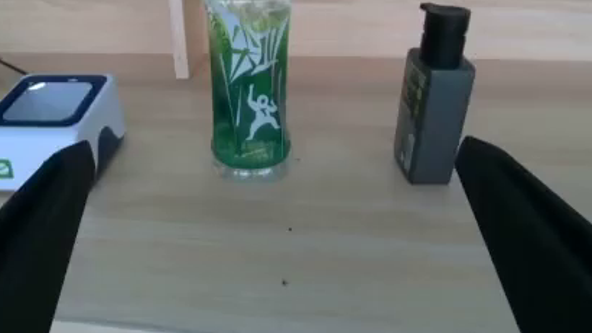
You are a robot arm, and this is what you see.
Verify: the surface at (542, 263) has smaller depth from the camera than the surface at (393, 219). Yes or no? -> Yes.
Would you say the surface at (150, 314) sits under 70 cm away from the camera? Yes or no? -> Yes.
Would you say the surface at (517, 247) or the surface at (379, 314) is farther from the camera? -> The surface at (379, 314) sits farther back.
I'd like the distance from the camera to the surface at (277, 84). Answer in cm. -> Roughly 36.9 cm.
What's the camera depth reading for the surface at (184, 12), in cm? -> Its depth is about 59.0 cm.
